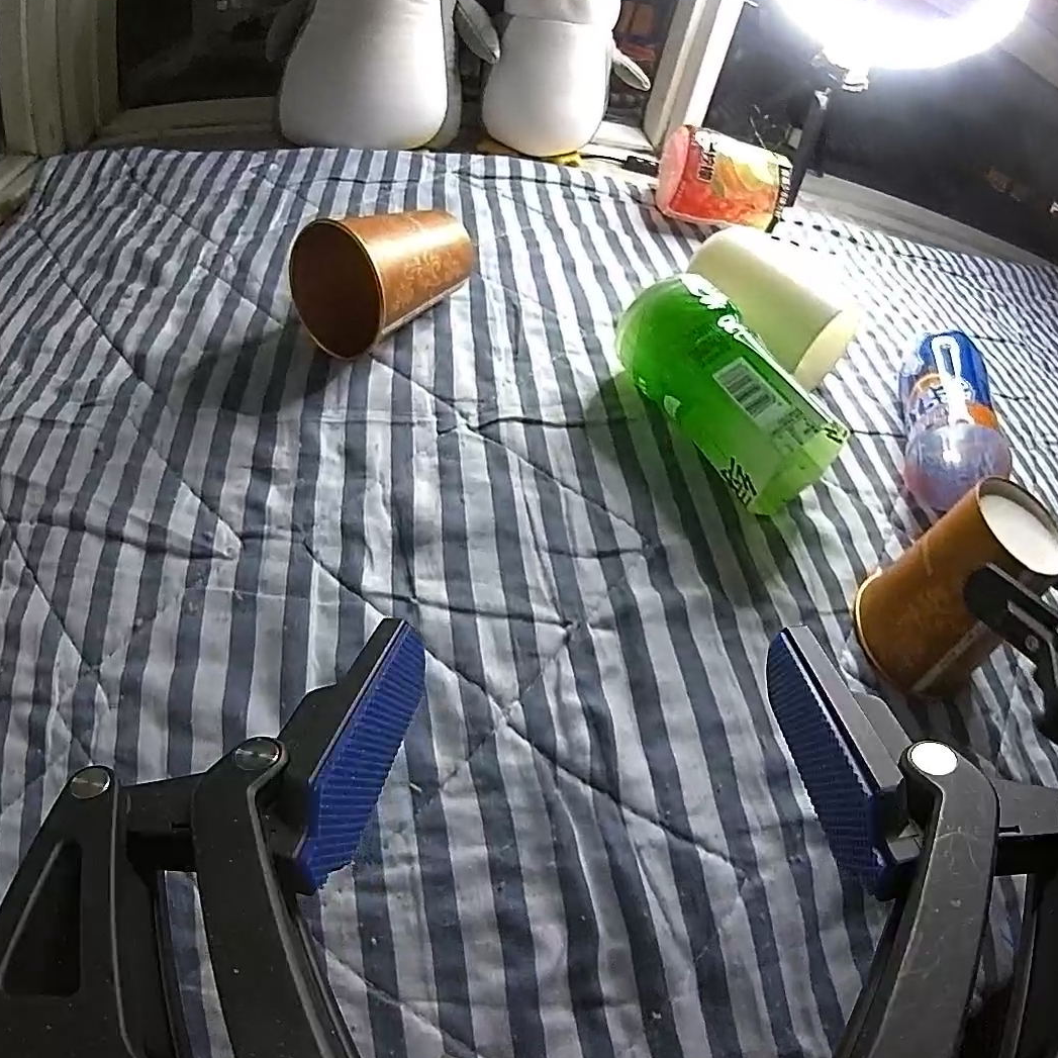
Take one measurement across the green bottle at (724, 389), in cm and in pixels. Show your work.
Real size ≈ 5.6 cm
Opposite edges: (681, 429), (767, 350)
Apparent size = √((767 − 681)² + (429 − 350)²) = 117 px
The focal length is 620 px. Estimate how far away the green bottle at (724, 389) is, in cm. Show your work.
Depth = focal length × real size ÷ apparent size = 620 × 5.6 ÷ 117 = 29.7 cm
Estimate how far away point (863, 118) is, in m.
0.676
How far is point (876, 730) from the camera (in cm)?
8.3
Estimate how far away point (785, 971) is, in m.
0.156
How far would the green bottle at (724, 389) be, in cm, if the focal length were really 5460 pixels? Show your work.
Depth = focal length × real size ÷ apparent size = 5460 × 5.6 ÷ 117 = 261.3 cm
